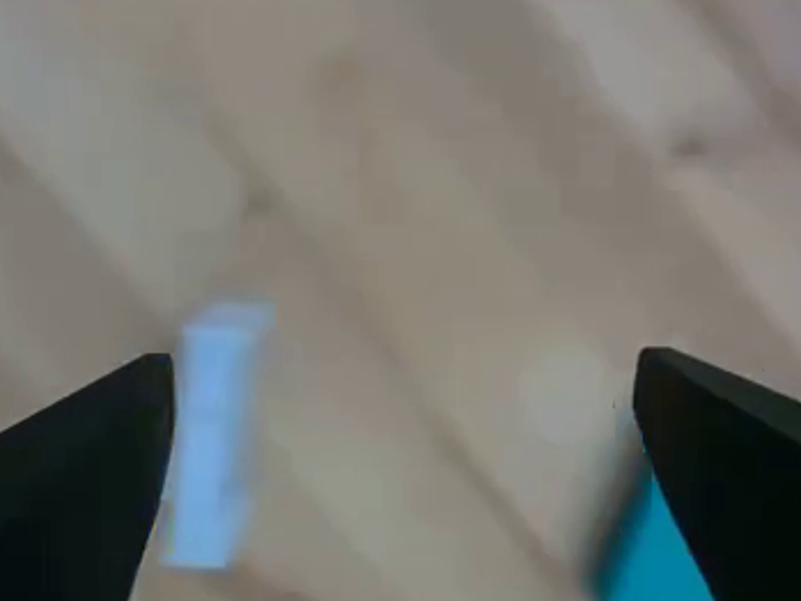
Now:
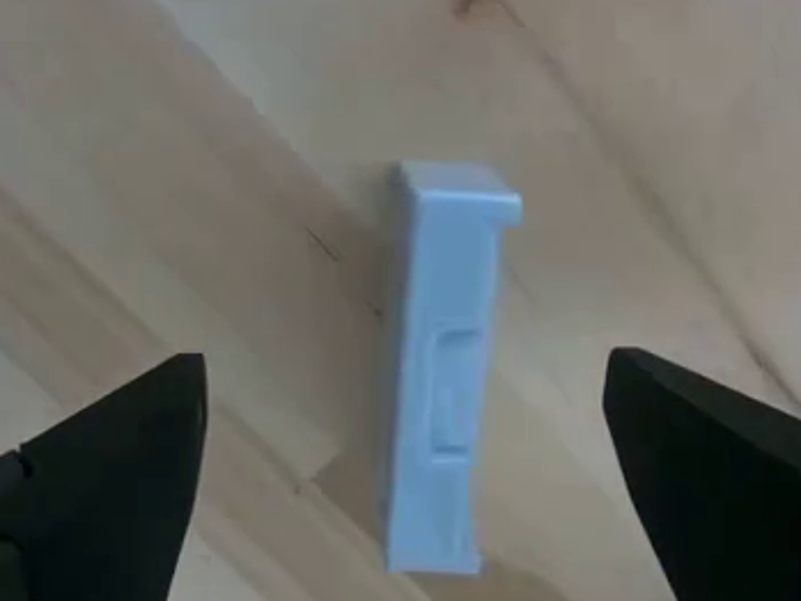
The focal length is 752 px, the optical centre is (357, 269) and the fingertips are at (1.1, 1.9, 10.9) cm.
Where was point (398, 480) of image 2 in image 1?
[181, 486]
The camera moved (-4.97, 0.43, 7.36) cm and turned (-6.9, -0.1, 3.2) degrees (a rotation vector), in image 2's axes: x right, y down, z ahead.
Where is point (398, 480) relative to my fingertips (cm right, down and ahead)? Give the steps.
Same point in image 1: (181, 486)
Lens distortion: small
Without the rotation = (181, 486) rotated by (6.9, 0.1, -3.2) degrees = (197, 400)
Parallax in x = 197 − 398 = -201 px
Pixels from centre = 197 − 357 = -160 px
Depth = (focal length × move right − pixels from centre × move ahead) ÷ parallax = (752 × (-4.97) − (-160) × 7.36) ÷ (-201) = (-3737.44 − (-1177.6)) ÷ (-201) = -2559.84 ÷ (-201) = 12.7 cm
Right of the camera = (x − centre x) × depth ÷ focal length = (398 − 357) × 12.7 ÷ 752 = 0.7 cm
Down from the camera = (y − centre y) × depth ÷ focal length = (480 − 269) × 12.7 ÷ 752 = 3.6 cm
Offset = (right, down, depth) − fingertips = (0.7, 3.6, 12.7) − (1.1, 1.9, 10.9) = (-0.4, 1.7, 1.8) cm
If I closed now, would that point be between the fingertips? no
